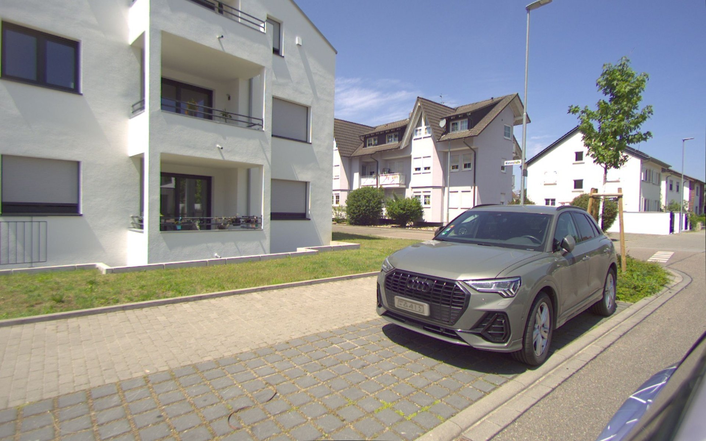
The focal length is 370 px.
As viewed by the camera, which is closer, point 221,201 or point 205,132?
point 205,132

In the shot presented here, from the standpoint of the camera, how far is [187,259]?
944 centimetres

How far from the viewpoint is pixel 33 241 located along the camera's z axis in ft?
27.6

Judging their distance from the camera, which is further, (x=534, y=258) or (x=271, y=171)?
(x=271, y=171)

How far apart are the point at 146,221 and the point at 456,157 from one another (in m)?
25.3

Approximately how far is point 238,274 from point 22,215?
17.0ft

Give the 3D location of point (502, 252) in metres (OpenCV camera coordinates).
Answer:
(1.63, 0.37, 3.85)

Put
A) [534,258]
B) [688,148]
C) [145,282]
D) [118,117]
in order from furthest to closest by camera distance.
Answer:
[688,148] > [118,117] > [145,282] > [534,258]

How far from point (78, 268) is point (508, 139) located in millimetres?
30826

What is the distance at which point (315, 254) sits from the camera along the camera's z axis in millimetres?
11145

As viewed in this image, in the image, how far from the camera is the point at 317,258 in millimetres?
9998

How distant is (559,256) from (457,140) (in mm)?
25997

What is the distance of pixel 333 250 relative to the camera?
12999mm

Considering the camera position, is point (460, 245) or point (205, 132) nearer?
point (460, 245)

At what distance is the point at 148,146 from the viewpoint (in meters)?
8.72

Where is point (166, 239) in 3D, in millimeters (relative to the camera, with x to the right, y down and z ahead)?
(-4506, 558, 9052)

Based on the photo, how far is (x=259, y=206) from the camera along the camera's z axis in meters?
11.2

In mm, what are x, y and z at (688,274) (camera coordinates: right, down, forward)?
(8522, 1402, 9156)

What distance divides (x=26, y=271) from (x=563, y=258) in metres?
9.27

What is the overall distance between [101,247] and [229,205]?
4022 mm

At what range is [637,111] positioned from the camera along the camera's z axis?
7.36 metres

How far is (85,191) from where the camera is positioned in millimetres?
9090

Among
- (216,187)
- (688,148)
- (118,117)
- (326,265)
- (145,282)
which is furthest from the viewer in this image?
(688,148)
